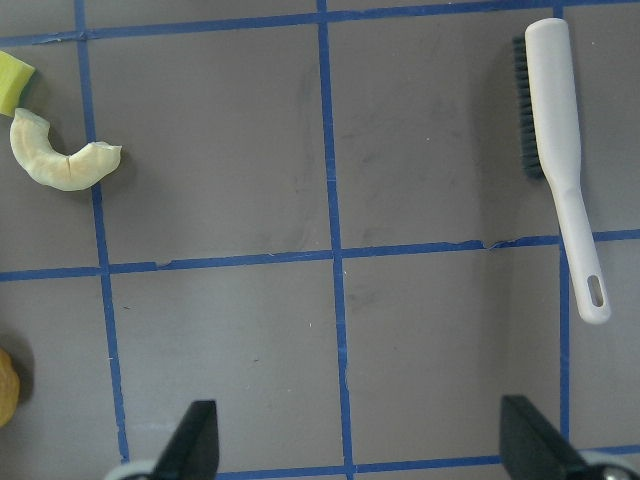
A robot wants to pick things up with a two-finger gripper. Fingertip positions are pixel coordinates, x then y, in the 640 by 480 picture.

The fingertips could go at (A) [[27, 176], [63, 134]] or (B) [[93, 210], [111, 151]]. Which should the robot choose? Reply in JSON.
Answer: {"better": "A", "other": "finger_hits_object"}

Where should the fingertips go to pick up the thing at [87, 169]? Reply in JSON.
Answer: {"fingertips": [[49, 193], [67, 142]]}

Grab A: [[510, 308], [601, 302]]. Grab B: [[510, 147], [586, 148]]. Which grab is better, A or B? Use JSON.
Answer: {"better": "B", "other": "off_balance"}

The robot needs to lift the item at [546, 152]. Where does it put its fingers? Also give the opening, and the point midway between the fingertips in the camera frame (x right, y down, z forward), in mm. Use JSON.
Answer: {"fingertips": [[508, 171], [594, 162]], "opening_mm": 83, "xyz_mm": [217, -68, 446]}

